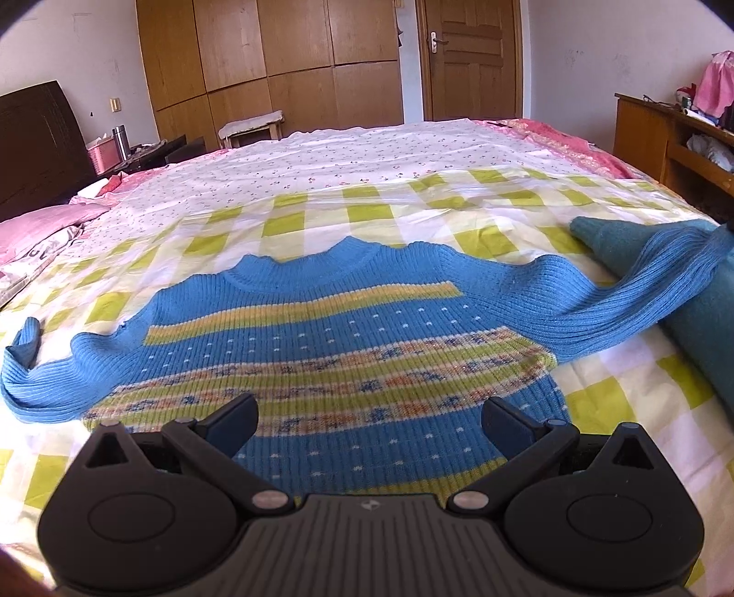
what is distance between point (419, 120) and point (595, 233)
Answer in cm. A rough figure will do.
260 cm

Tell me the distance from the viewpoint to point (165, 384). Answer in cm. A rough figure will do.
23 cm

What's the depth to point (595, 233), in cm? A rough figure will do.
31 cm

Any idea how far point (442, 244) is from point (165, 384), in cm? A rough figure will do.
28 cm

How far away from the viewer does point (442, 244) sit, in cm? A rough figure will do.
33 cm

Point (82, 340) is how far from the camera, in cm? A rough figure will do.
24 cm

